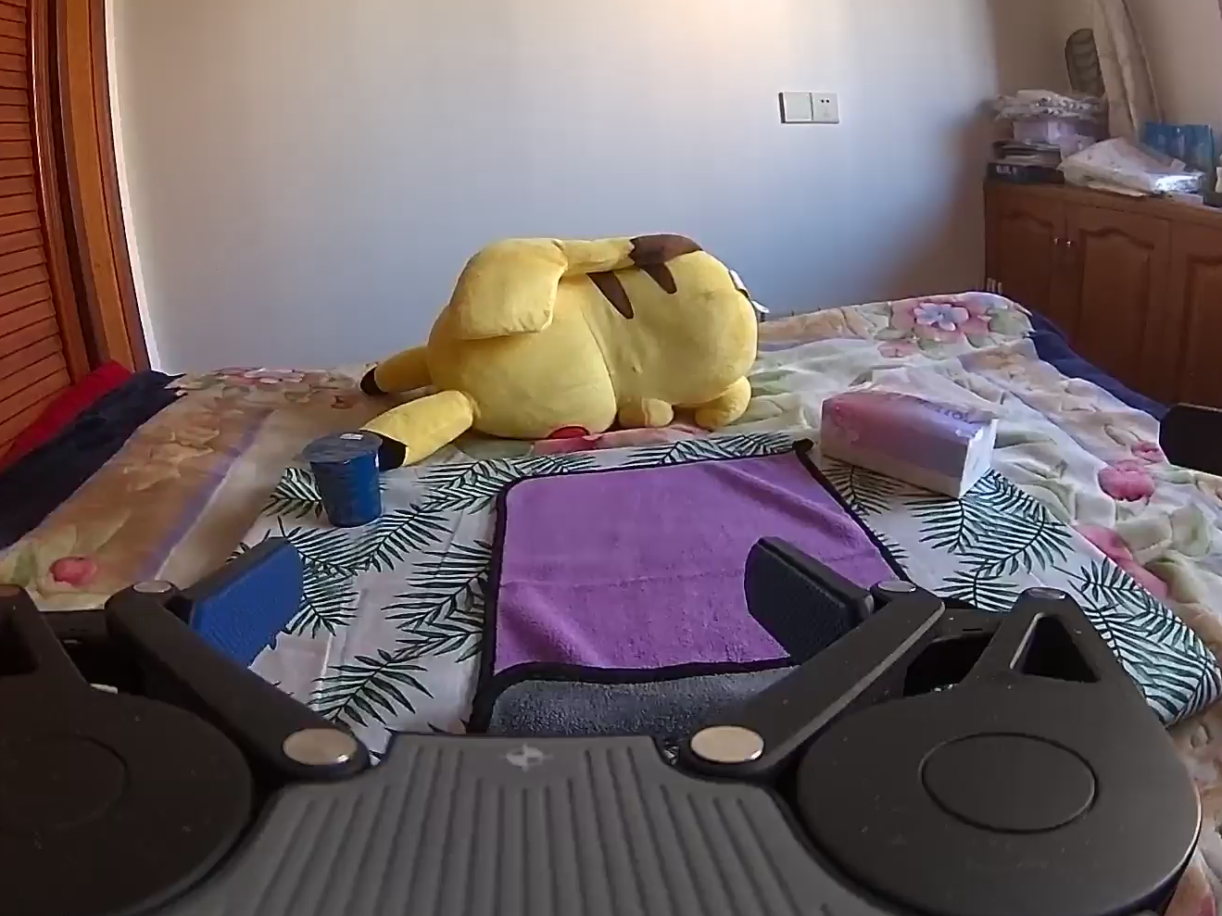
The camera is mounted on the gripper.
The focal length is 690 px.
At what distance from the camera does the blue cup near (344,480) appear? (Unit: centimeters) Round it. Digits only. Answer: 53
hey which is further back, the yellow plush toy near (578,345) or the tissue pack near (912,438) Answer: yellow plush toy
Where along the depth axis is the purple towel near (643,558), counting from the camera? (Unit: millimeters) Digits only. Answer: 458
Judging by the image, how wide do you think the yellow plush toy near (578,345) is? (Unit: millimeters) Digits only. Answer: 205
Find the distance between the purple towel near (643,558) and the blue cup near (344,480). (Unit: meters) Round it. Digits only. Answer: 0.24
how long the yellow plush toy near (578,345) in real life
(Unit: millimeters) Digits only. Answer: 366
